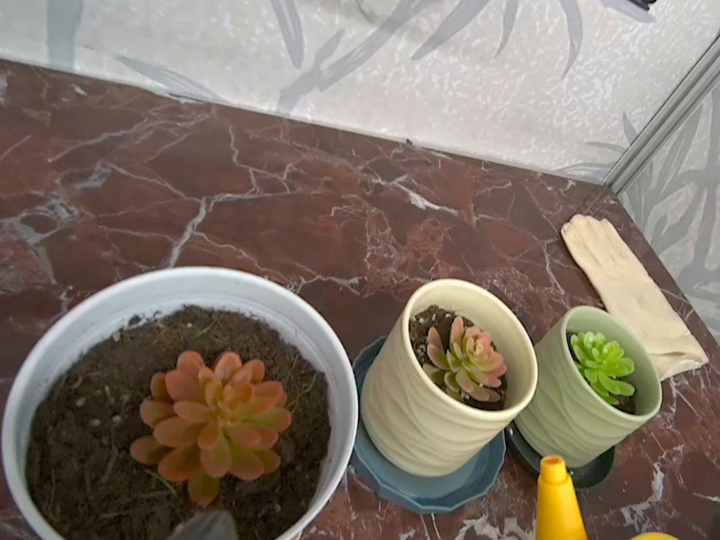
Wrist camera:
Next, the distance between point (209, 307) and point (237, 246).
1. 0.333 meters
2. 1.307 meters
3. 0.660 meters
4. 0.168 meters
4. 0.168 meters
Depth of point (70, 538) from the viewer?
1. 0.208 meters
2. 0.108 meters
1. 0.208 meters
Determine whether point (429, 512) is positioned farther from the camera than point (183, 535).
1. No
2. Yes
2. Yes
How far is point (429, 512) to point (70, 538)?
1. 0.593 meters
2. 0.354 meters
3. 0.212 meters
3. 0.212 meters
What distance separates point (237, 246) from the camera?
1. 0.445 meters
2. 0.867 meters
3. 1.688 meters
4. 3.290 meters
1. 0.445 meters
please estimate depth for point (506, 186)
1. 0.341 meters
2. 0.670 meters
2. 0.670 meters
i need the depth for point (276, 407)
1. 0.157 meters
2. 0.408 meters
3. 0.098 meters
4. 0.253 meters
4. 0.253 meters
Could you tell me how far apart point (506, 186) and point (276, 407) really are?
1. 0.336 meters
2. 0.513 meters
2. 0.513 meters
